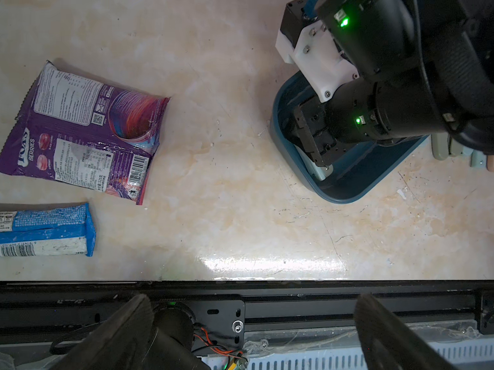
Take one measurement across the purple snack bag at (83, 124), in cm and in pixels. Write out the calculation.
Real size: about 12.2 cm
Edges: (67, 183), (96, 80)
Size in pixels = sqrt((96 - 67)^2 + (183 - 80)^2) = 107 px
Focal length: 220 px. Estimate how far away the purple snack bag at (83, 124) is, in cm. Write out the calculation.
Distance = focal length * real size / size in pixels = 220 * 12.2 / 107 = 25.1 cm
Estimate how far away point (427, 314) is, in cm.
35.8
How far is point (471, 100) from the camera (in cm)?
11.4
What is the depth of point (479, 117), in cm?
11.8
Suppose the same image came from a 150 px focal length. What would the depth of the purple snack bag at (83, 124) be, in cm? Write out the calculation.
Distance = focal length * real size / size in pixels = 150 * 12.2 / 107 = 17.1 cm
